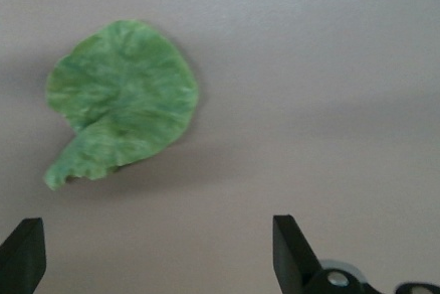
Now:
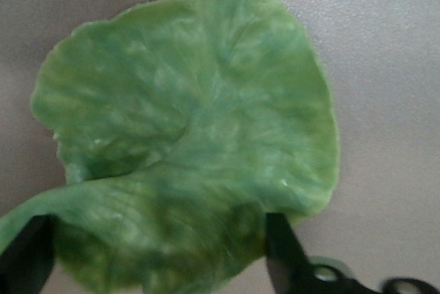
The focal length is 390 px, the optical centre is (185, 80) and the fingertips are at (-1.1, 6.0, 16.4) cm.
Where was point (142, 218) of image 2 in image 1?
[109, 131]
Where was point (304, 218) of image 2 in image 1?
[192, 110]
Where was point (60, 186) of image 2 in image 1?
[73, 138]
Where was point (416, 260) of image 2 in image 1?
[260, 113]
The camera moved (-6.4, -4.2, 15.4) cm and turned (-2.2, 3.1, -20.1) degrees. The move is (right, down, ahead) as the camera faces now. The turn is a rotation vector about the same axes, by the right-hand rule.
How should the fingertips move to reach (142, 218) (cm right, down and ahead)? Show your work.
In image 1: (109, 131)
Lens distortion: small
With the camera's turn undone = (109, 131) rotated by (2.2, -3.1, 20.1) degrees = (77, 84)
Parallax in y = 84 − 218 = -134 px
Pixels from centre = 84 − 80 = 4 px
Depth = (focal length × move down − pixels from centre × move ahead) / parallax = (390 × (-4.2) − 4 × 15.4) / (-134) = (-1638 − 61.6) / (-134) = -1699.6 / (-134) = 12.7 cm
Right of the camera = (x − centre x) × depth / focal length = (142 − 185) × 12.7 / 390 = -1.4 cm
Down from the camera = (y − centre y) × depth / focal length = (218 − 80) × 12.7 / 390 = 4.5 cm
Offset = (right, down, depth) − fingertips = (-1.4, 4.5, 12.7) − (-1.1, 6.0, 16.4) = (-0.3, -1.5, -3.7) cm
Would closing now pinch that exact spot? no
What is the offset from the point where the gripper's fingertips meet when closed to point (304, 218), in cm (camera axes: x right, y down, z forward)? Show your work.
In image 1: (192, 110)
Lens distortion: small
With the camera's turn undone = (192, 110) rotated by (2.2, -3.1, 20.1) degrees = (163, 92)
Parallax in x = 163 − 304 = -141 px
Pixels from centre = 163 − 185 = -22 px
Depth = (focal length × move right − pixels from centre × move ahead) / parallax = (390 × (-6.4) − (-22) × 15.4) / (-141) = (-2496 − (-338.8)) / (-141) = -2157.2 / (-141) = 15.3 cm
Right of the camera = (x − centre x) × depth / focal length = (304 − 185) × 15.3 / 390 = 4.7 cm
Down from the camera = (y − centre y) × depth / focal length = (218 − 80) × 15.3 / 390 = 5.4 cm
Offset = (right, down, depth) − fingertips = (4.7, 5.4, 15.3) − (-1.1, 6.0, 16.4) = (5.8, -0.6, -1.1) cm
Would closing now pinch that exact spot? no
